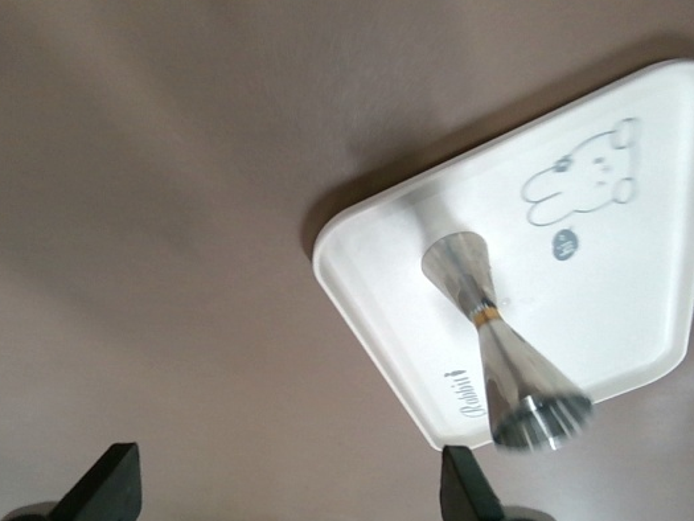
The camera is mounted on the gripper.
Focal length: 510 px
Which of the point at (397,246) and the point at (192,438) is at the front, depth-wise? the point at (397,246)
Which of the point at (551,475) and the point at (81,197) is at the front, depth-wise? the point at (81,197)
Which of the point at (524,303) and the point at (331,160) is at the front, depth-wise? the point at (331,160)
i need the depth for the point at (501,200) 29.2 cm
Give me the direct distance from the point at (501,200) to the point at (81,197). 22.0 cm
